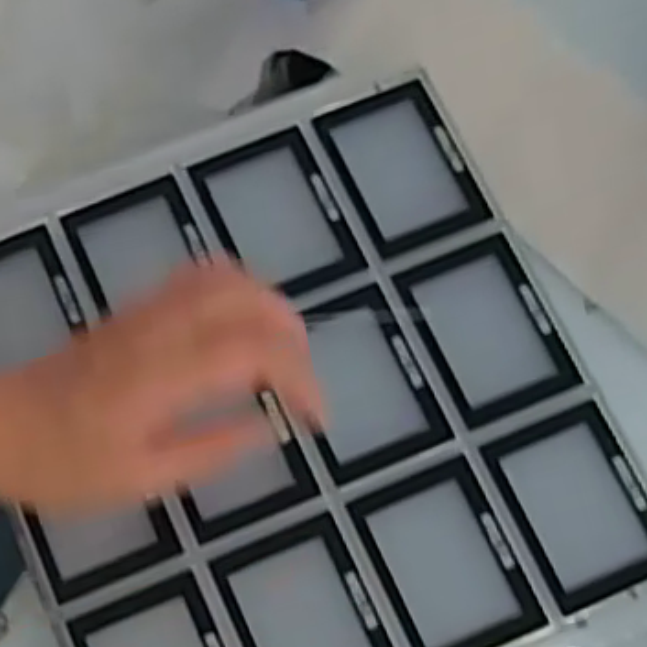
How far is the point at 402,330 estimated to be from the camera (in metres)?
0.503

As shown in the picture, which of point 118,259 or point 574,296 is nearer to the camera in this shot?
point 118,259

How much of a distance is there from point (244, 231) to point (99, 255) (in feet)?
0.236

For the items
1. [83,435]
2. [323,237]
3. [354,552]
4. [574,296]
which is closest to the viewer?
[83,435]

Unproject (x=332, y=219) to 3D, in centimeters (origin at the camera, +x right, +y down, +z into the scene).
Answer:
(0.4, -5.0, 52.1)

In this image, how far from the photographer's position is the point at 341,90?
55.0 cm

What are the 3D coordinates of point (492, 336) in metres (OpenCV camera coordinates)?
(0.079, 0.007, 0.507)

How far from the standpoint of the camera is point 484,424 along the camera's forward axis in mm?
491

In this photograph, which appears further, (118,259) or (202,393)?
(118,259)

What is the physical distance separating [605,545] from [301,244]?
0.652 ft

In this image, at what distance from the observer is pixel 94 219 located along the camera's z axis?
512mm

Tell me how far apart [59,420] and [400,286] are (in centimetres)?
19.5

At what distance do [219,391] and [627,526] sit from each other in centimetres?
21.1

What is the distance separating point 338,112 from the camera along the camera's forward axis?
541 mm

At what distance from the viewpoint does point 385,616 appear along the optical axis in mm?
453

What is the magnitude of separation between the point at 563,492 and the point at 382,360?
0.336 feet

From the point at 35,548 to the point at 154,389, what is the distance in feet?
0.383

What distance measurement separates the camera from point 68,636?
436 millimetres

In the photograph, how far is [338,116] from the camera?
54.0cm

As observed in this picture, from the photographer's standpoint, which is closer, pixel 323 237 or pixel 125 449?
pixel 125 449

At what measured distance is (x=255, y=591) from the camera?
1.485 ft

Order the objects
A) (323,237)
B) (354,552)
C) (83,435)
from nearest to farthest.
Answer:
1. (83,435)
2. (354,552)
3. (323,237)

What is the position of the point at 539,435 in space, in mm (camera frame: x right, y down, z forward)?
(100, 53, 492)
